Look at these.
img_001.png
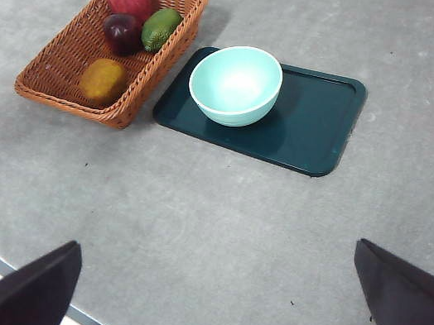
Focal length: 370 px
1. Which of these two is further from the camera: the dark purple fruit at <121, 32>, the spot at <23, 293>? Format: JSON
{"estimate": "dark purple fruit at <121, 32>"}
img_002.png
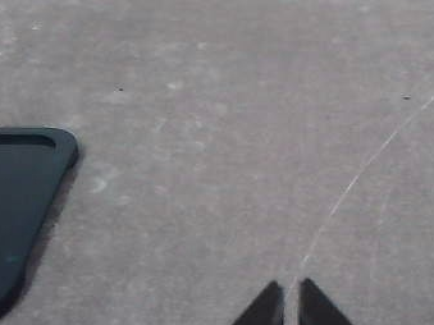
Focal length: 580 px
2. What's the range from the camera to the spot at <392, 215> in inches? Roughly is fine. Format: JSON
{"estimate_in": 13}
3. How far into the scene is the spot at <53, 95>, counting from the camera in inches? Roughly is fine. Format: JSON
{"estimate_in": 18}
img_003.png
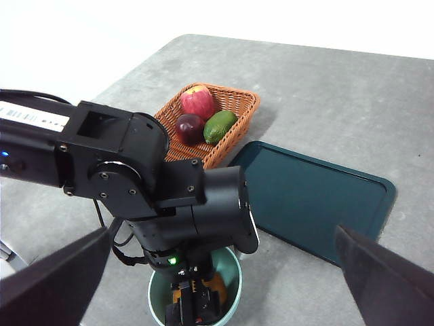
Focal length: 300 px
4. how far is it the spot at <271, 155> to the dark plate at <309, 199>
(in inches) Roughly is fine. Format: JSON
{"estimate_in": 5}
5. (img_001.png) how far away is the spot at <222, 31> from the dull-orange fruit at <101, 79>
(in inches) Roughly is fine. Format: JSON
{"estimate_in": 9}
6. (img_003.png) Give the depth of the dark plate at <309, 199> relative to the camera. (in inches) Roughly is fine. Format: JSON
{"estimate_in": 19}
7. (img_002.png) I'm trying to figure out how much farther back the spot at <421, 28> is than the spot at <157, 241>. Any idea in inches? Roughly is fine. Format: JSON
{"estimate_in": 11}
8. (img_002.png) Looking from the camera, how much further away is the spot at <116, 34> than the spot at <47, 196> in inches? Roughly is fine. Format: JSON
{"estimate_in": 9}
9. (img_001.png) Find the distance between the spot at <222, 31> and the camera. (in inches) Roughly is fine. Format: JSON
{"estimate_in": 25}
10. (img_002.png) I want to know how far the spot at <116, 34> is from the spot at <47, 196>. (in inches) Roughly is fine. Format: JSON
{"estimate_in": 10}
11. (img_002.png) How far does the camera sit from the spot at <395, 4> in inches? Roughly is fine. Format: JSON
{"estimate_in": 25}
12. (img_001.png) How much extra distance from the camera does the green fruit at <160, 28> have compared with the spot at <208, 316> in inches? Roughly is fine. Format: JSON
{"estimate_in": 7}
